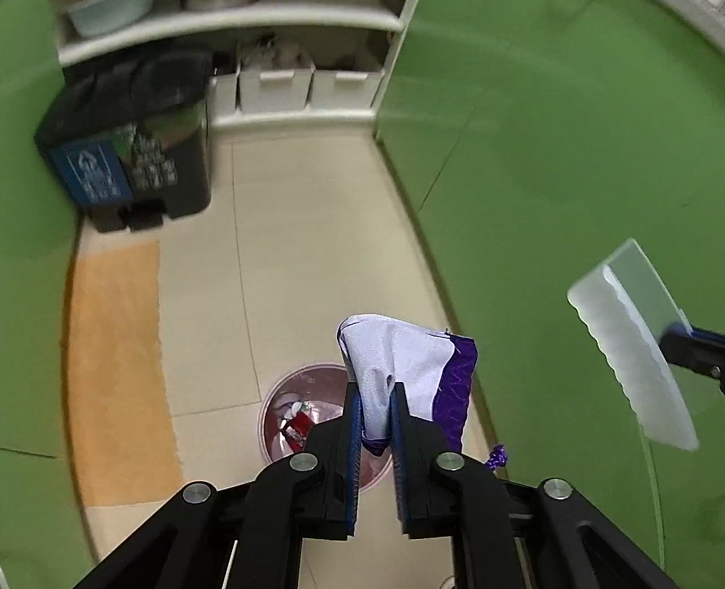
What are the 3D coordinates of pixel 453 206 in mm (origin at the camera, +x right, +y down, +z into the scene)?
(200, -196, 728)

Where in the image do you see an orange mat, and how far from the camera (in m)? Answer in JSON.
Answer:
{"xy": [118, 369], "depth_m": 0.609}

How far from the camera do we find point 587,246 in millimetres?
406

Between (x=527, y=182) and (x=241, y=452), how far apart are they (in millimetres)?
719

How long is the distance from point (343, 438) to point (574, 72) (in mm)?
528

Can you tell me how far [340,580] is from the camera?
20.29 inches

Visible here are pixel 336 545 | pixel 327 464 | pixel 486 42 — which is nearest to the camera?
pixel 327 464

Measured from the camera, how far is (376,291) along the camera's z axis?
826mm

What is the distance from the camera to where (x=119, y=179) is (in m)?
0.605

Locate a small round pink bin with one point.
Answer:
(272, 408)

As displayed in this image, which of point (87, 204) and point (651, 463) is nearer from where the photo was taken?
point (651, 463)

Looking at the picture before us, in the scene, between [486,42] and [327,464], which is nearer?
[327,464]

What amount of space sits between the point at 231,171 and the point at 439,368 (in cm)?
95.8

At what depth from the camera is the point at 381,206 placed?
953 mm

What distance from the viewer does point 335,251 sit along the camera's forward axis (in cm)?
85.4

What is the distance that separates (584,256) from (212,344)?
2.333ft

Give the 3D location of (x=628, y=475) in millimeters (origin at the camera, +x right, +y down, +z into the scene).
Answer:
(386, 260, 337)

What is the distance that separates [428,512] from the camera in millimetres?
60

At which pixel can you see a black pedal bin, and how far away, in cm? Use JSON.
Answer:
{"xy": [146, 156], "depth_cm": 58.5}

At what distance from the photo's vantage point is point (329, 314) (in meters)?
0.774
